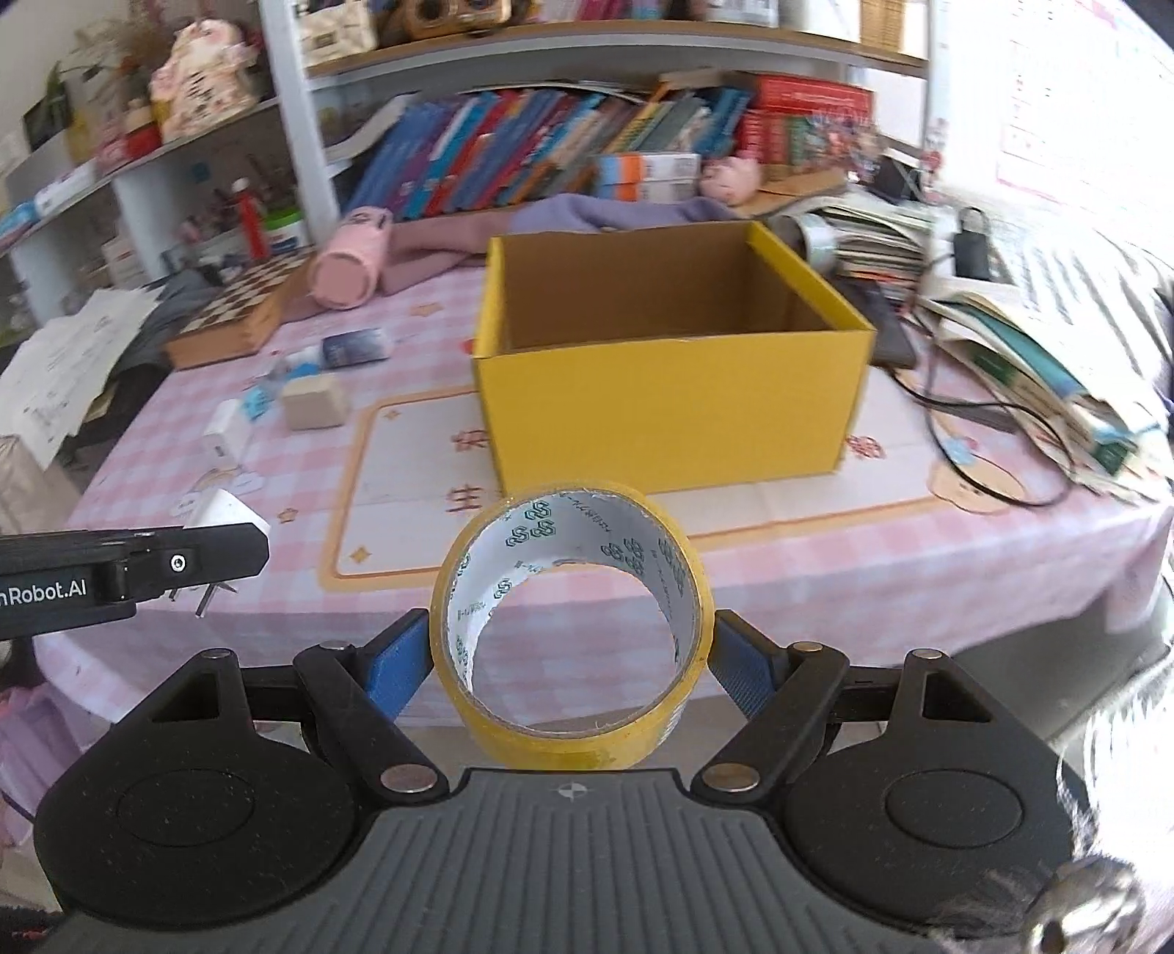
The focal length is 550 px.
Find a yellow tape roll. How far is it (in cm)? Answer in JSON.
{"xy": [605, 525], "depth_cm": 16.5}
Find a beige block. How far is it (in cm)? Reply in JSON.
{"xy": [312, 402], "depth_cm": 44.1}
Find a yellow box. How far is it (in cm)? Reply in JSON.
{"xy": [687, 356], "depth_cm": 29.3}
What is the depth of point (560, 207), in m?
0.672
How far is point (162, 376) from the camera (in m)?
0.598
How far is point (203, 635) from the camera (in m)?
0.336
